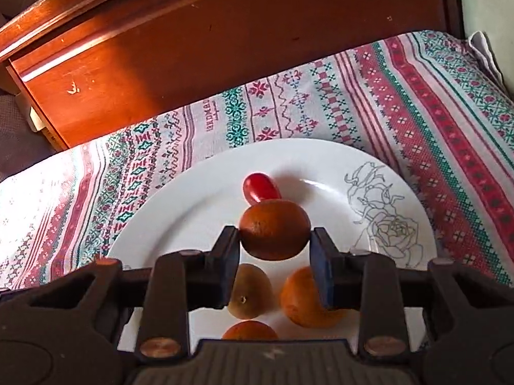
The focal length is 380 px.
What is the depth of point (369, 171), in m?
0.224
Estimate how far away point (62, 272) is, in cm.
26.3
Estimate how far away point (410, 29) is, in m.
0.323
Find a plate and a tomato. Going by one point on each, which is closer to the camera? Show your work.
Plate: pixel (174, 206), depth ≈ 26.3 cm
Tomato: pixel (260, 186), depth ≈ 23.4 cm
Comparison: 23.4 < 26.3
Closer: tomato
